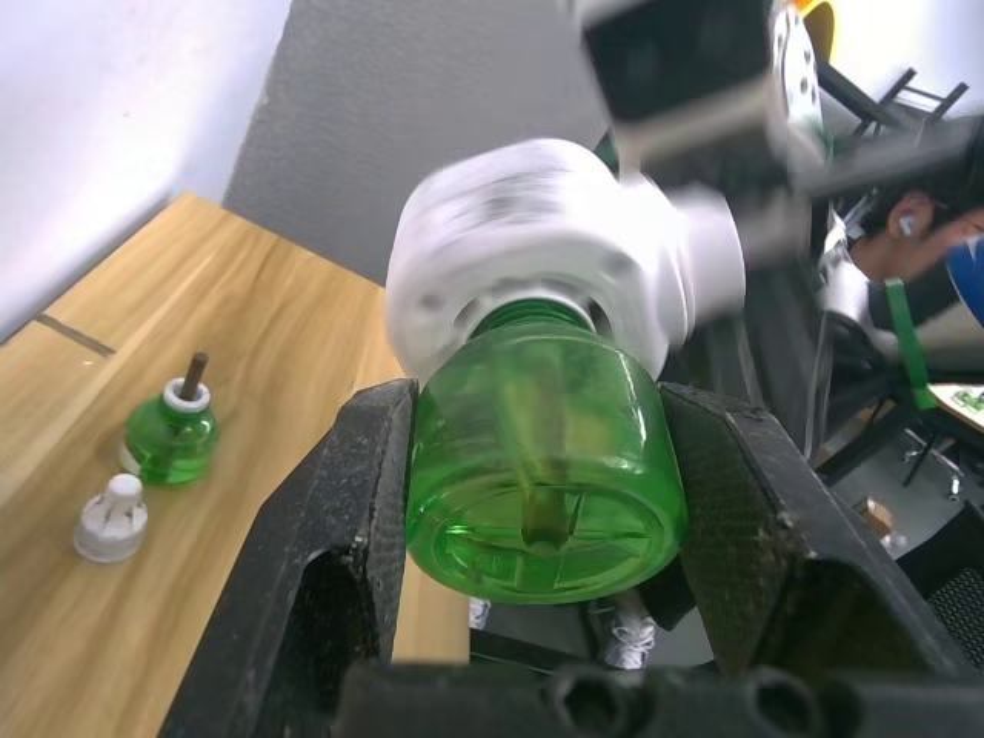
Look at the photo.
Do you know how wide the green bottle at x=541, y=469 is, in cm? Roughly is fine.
4 centimeters
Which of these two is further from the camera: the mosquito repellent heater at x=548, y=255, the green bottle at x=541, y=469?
The mosquito repellent heater
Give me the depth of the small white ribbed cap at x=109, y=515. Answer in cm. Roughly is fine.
20 centimeters
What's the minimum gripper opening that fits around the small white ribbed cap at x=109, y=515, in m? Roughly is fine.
0.02 meters
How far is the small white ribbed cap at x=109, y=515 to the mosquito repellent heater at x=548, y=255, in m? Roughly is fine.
0.18 meters
